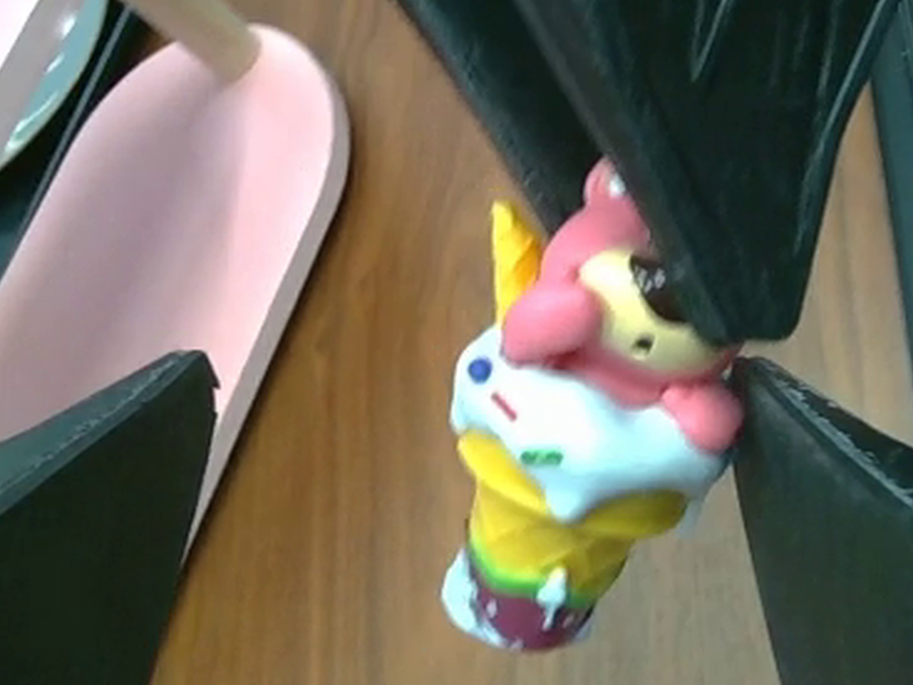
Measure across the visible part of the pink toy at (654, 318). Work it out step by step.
True size ≈ 2.8 cm
Edge pixels: (544, 253), (728, 361)
Size in pixels = √((728 - 544)² + (361 - 253)²) = 213 px
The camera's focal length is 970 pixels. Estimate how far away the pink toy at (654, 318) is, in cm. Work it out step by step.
Depth = focal length · true size / size in pixels = 970 · 2.8 / 213 = 12.8 cm
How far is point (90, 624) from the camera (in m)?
0.103
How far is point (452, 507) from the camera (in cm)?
39.4
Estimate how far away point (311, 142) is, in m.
0.466
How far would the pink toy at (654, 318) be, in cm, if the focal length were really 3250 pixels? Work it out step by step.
Depth = focal length · true size / size in pixels = 3250 · 2.8 / 213 = 42.7 cm
